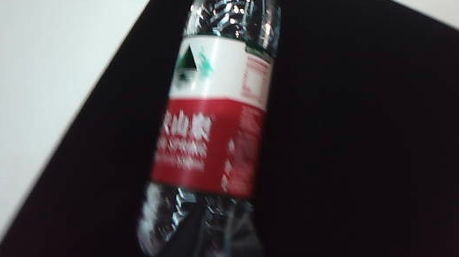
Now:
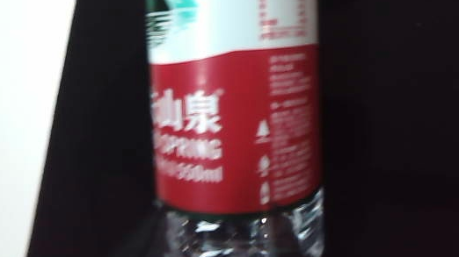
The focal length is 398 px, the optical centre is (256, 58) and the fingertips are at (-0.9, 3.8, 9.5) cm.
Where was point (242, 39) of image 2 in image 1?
[231, 93]
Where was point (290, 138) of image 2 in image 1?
[244, 157]
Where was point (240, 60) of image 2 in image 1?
[228, 103]
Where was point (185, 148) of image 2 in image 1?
[185, 145]
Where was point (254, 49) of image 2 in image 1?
[236, 100]
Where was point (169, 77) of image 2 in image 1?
[184, 104]
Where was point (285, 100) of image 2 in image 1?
[245, 133]
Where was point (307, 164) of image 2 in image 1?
[249, 179]
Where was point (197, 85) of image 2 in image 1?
[200, 111]
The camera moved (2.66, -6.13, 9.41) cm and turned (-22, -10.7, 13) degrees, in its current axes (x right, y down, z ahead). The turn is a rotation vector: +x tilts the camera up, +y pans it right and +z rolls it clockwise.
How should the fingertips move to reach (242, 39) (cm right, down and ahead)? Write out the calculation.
Match in image 1: (231, 93)
Lens distortion: small
Corrected for the turn = (231, 93) rotated by (22, 10.7, -13) degrees = (297, -67)
Disparity in y = -67 - 39 = -106 px
Pixels from centre = -67 - 58 = -125 px
Depth = (focal length × move down - pixels from centre × move ahead) / disparity = (398 × (-6.13) - (-125) × 9.41) / (-106) = (-2439.74 - (-1176.25)) / (-106) = -1263.49 / (-106) = 11.9 cm
Right of the camera = (x - centre x) × depth / focal length = (242 - 256) × 11.9 / 398 = -0.4 cm
Down from the camera = (y - centre y) × depth / focal length = (39 - 58) × 11.9 / 398 = -0.6 cm
From the fingertips = (right, down, depth) - fingertips = (-0.4, -0.6, 11.9) - (-0.9, 3.8, 9.5) = (0.5, -4.4, 2.4) cm
Would the fingertips close on that exact spot? no
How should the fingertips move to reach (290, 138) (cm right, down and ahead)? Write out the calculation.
Match in image 1: (244, 157)
Lens distortion: small
Corrected for the turn = (244, 157) rotated by (22, 10.7, -13) degrees = (324, -5)
Disparity in y = -5 - 138 = -143 px
Pixels from centre = -5 - 58 = -63 px
Depth = (focal length × move down - pixels from centre × move ahead) / disparity = (398 × (-6.13) - (-63) × 9.41) / (-143) = (-2439.74 - (-592.83)) / (-143) = -1846.91 / (-143) = 12.9 cm
Right of the camera = (x - centre x) × depth / focal length = (290 - 256) × 12.9 / 398 = 1.1 cm
Down from the camera = (y - centre y) × depth / focal length = (138 - 58) × 12.9 / 398 = 2.6 cm
From the fingertips = (right, down, depth) - fingertips = (1.1, 2.6, 12.9) - (-0.9, 3.8, 9.5) = (2.0, -1.2, 3.4) cm
Would the fingertips close on that exact spot? no
